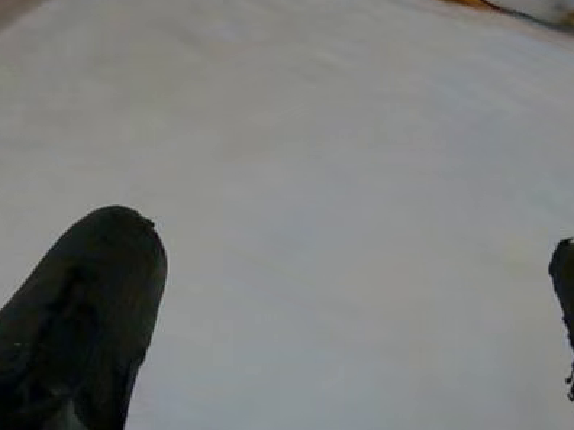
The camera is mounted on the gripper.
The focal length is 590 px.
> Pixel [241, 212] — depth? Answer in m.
around 0.435 m
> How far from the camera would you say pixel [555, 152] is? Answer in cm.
around 40.2 cm
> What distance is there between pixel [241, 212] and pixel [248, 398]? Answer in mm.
around 156 mm
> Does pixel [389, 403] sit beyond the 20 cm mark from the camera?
yes
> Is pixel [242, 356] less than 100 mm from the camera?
no
